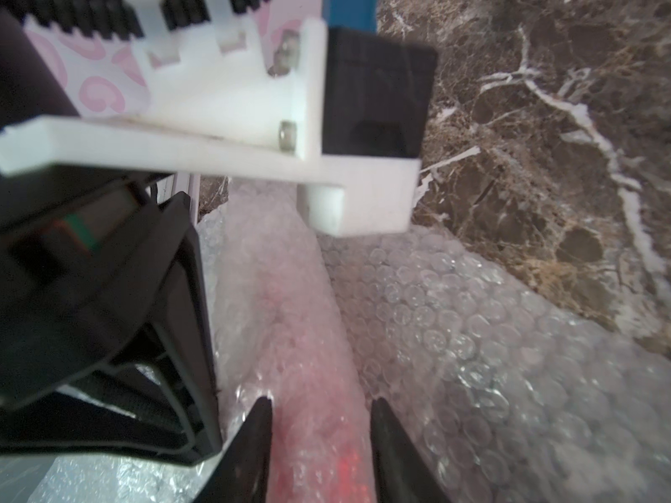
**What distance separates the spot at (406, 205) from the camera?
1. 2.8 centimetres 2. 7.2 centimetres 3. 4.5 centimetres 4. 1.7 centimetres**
2

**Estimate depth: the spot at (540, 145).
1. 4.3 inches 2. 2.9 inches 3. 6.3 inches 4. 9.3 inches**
3

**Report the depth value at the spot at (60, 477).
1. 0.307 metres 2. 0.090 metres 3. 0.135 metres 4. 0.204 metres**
4

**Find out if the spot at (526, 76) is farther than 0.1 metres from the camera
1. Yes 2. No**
1

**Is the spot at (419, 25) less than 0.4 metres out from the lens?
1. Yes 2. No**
1

